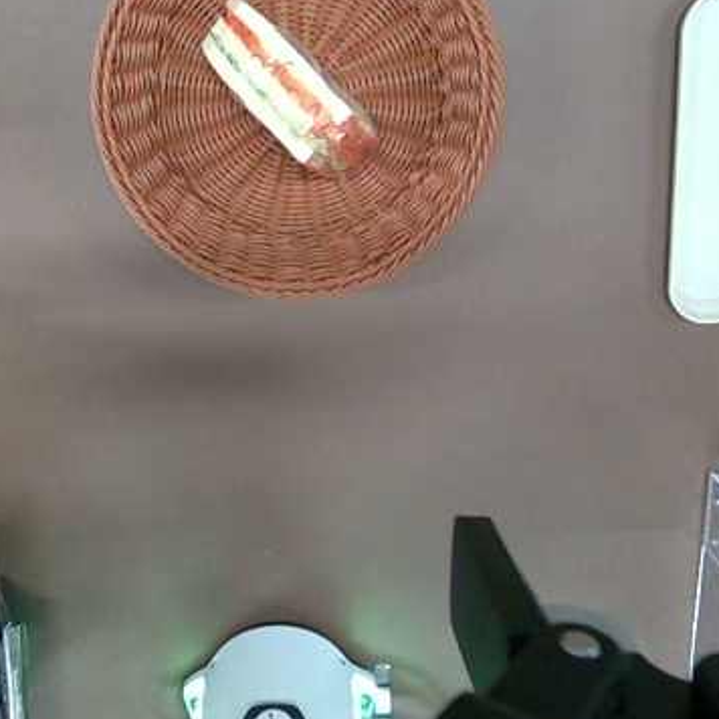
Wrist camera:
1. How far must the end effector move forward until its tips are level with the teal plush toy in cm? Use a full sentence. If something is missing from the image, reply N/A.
N/A
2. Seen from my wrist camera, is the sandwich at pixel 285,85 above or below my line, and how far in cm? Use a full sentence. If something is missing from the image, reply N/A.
The gripper's vertical error to the sandwich at pixel 285,85, expressed in its own frame, is 11.7 centimetres up.
